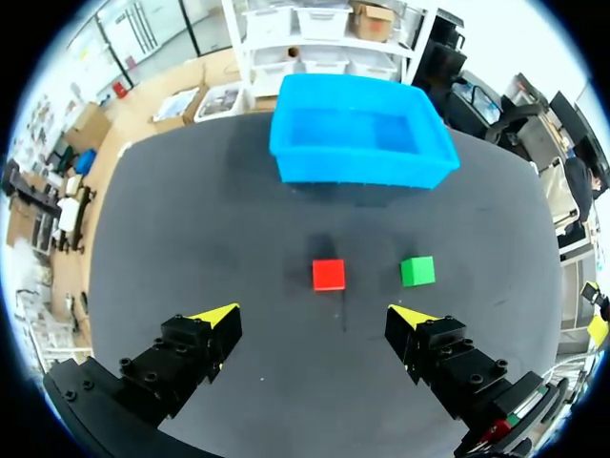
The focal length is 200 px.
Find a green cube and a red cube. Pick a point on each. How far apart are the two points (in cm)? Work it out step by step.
Green cube: at (416, 269), depth ≈ 19.7 cm
Red cube: at (329, 271), depth ≈ 19.5 cm
Difference in the image plane ≈ 9.6 cm
Depth difference = 19.7 − 19.5 = 0.2 cm
Distance = √(difference in the image plane² + depth difference²) = √(9.6² + 0.2²) = 9.6 cm
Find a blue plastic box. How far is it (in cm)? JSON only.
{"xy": [341, 128], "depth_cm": 28.2}
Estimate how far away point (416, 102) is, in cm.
25.2
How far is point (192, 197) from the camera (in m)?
0.244
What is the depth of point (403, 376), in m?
0.185
